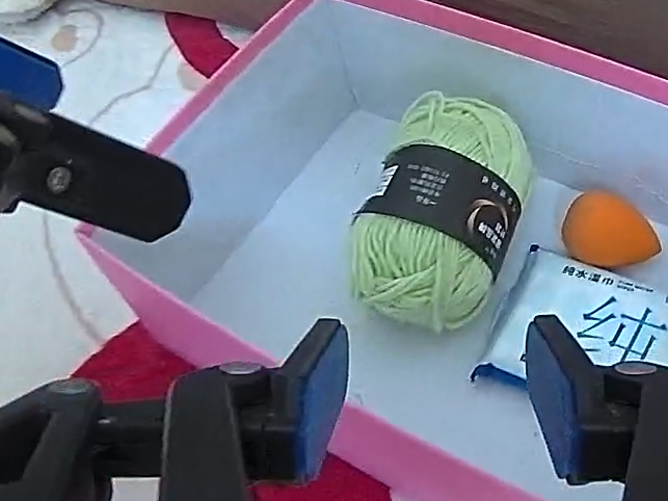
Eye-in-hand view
Trimming one side off the image so that the blue wet-wipe pack stays in, which side goes, the right or left?
a. left b. right
a
Trimming the picture strip by strip from its top, does the green yarn ball survive longer than the blue wet-wipe pack?
a. yes b. no
b
Could the gripper sweep through the whole left half of the photo and hit the orange egg-shaped sponge?
a. no b. yes
a
Cropping away the lower part of the picture bit by bit, which of the blue wet-wipe pack or the orange egg-shaped sponge is the last to remain?
a. the orange egg-shaped sponge b. the blue wet-wipe pack
a
After swapping the positions of the orange egg-shaped sponge and the green yarn ball in an editor, which side of the green yarn ball is the orange egg-shaped sponge on, left or right?
a. left b. right
a
Which should you avoid if you want the smaller object, the green yarn ball or the orange egg-shaped sponge?
a. the orange egg-shaped sponge b. the green yarn ball
b
